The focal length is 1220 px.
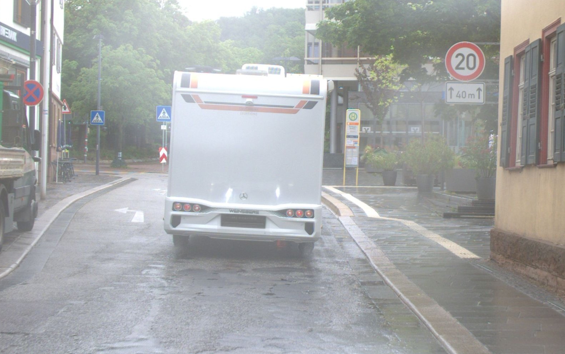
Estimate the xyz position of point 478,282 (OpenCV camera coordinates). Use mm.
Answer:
(2316, 1226, 14385)

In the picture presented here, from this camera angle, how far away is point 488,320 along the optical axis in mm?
11259

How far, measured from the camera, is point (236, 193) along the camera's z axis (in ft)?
56.1

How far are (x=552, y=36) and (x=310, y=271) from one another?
15.3 feet

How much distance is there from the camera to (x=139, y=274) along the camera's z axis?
1495cm

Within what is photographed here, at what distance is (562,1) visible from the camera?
14.3 m

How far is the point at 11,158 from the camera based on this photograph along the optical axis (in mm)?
16156

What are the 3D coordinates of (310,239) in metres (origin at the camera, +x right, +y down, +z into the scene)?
(0.39, 0.86, 17.07)

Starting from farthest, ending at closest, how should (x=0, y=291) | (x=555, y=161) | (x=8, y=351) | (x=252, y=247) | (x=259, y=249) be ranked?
(x=259, y=249)
(x=252, y=247)
(x=555, y=161)
(x=0, y=291)
(x=8, y=351)

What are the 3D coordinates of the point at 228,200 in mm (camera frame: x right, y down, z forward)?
(-755, 326, 17094)

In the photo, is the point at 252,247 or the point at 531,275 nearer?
the point at 531,275

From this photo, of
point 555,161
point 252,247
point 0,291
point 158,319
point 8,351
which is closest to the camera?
point 8,351

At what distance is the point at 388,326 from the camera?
10975 mm

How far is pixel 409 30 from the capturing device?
2506cm

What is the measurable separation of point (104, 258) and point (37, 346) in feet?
24.6

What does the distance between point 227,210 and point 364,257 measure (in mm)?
2751

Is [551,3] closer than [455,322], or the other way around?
[455,322]

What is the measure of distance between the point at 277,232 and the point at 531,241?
3613 millimetres

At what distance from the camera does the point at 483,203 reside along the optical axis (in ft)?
99.1

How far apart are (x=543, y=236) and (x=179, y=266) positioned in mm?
5015

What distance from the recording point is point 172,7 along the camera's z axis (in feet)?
253

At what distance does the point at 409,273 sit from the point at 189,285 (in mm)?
3500
